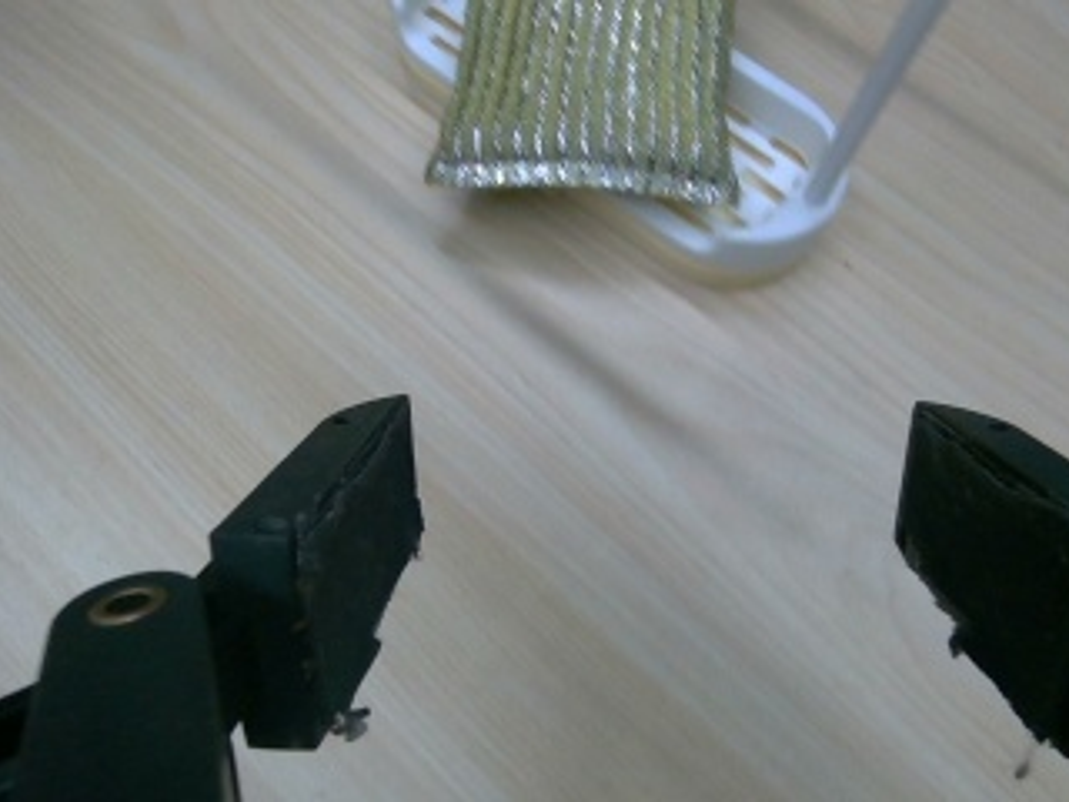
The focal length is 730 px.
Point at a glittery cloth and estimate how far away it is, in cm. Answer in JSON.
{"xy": [586, 101], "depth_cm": 21.0}
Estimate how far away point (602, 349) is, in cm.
22.3
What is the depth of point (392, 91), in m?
0.25
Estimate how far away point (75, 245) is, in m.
0.22
